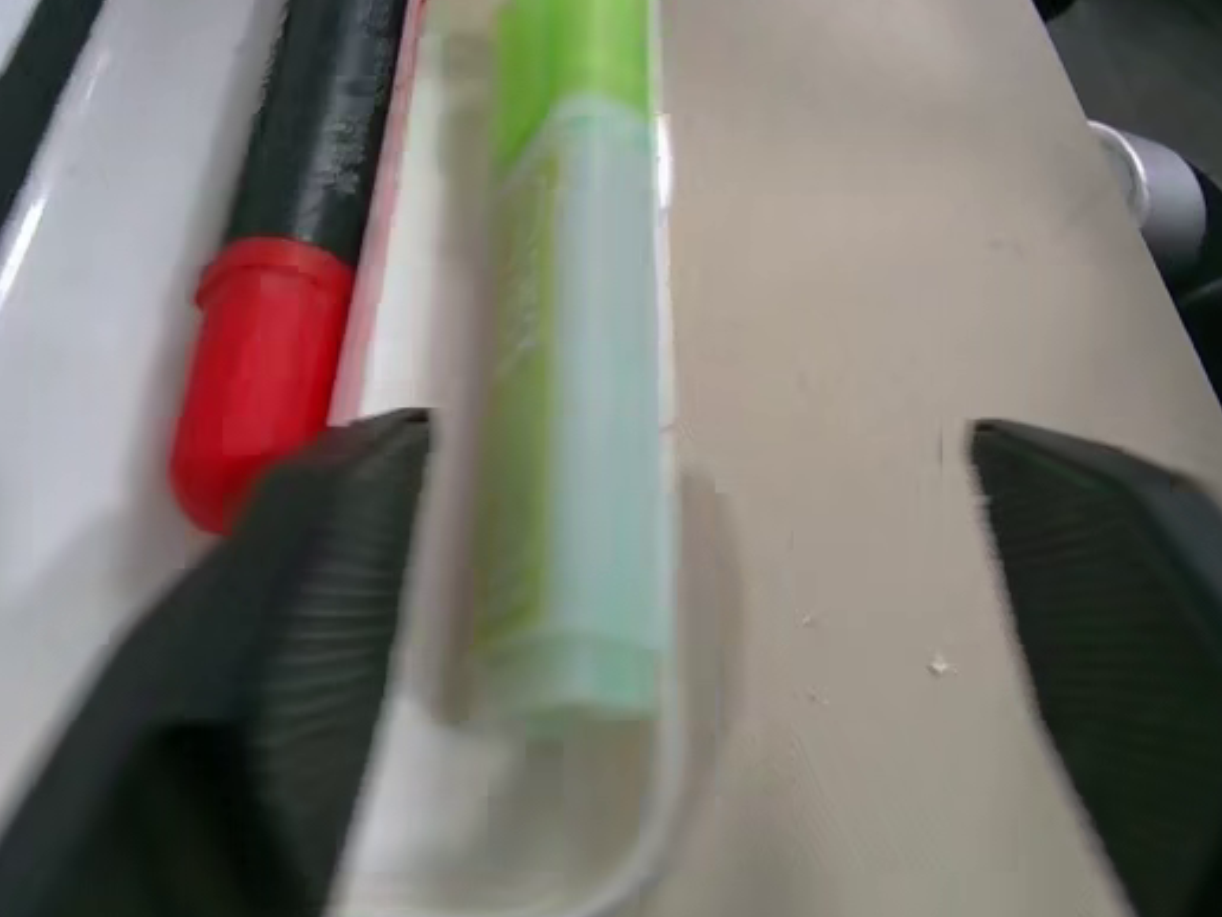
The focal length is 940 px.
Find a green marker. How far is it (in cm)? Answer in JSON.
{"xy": [569, 404], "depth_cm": 10.7}
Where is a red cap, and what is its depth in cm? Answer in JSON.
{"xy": [261, 368], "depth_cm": 10.5}
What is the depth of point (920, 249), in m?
0.166
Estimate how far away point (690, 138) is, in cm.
16.3
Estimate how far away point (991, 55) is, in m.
0.205
